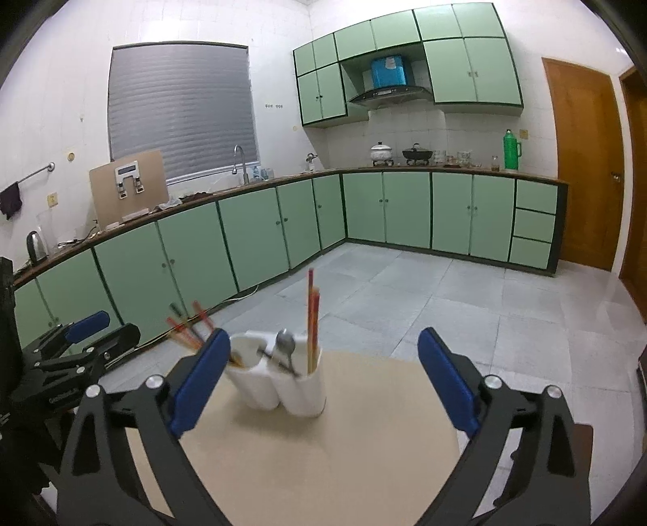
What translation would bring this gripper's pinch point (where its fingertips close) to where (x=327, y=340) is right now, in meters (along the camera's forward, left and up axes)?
(1.143, -0.014, -0.365)

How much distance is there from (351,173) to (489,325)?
184.4 centimetres

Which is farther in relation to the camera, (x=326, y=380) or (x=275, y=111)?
(x=275, y=111)

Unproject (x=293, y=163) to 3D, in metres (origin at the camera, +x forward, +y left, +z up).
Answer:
(2.595, 0.346, 1.133)

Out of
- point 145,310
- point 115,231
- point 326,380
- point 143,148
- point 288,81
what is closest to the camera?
point 326,380

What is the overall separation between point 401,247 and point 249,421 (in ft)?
7.19

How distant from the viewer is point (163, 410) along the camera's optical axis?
64 mm

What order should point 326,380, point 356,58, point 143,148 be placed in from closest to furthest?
point 326,380, point 143,148, point 356,58

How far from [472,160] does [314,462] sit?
255.8cm

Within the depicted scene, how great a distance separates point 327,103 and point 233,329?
235.2 cm

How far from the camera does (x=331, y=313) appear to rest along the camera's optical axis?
4.936 feet

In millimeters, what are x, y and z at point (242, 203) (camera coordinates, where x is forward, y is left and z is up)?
(1636, 577, 431)

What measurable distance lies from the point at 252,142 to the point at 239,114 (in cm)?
32.0

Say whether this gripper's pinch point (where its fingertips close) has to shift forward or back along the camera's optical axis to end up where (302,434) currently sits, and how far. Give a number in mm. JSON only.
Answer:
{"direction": "forward", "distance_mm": 190}

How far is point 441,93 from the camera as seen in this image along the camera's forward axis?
153.0 cm

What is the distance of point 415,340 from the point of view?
116.8 cm

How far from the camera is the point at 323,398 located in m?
0.35

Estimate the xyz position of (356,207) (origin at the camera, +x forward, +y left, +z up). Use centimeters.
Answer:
(245.6, -32.8, 57.8)

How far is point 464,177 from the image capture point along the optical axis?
1655mm

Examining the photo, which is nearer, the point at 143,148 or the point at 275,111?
the point at 143,148

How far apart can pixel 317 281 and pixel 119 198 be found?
61.99 inches

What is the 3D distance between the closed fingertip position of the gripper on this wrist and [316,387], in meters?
0.24

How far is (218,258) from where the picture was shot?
1.58 m

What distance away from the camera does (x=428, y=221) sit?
6.647 ft

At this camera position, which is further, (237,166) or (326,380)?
(237,166)

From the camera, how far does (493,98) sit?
126.3 cm

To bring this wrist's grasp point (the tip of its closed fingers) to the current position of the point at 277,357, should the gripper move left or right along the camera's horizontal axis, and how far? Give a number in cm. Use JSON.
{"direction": "left", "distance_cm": 6.9}
